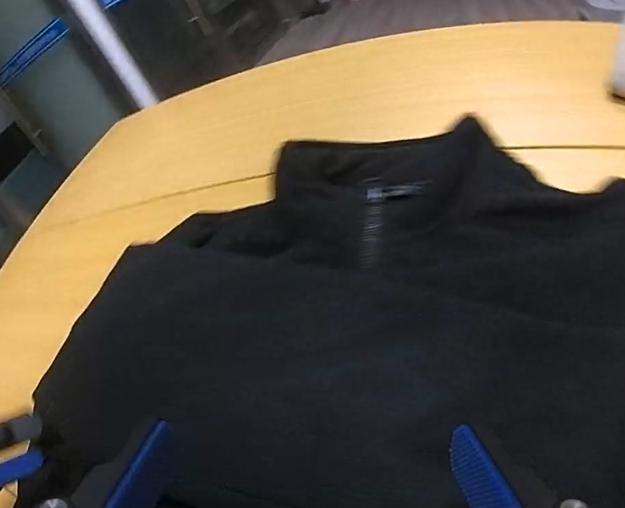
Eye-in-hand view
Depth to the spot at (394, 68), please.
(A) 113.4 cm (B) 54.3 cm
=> (B) 54.3 cm
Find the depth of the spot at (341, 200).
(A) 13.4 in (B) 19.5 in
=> (A) 13.4 in
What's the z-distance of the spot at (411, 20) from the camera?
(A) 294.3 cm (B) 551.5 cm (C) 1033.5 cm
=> (A) 294.3 cm
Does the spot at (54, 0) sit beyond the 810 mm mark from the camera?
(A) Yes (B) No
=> (A) Yes
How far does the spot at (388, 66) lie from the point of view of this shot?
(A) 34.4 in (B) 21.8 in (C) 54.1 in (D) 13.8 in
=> (B) 21.8 in
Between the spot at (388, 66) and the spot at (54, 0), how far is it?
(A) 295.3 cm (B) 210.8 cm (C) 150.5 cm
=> (B) 210.8 cm
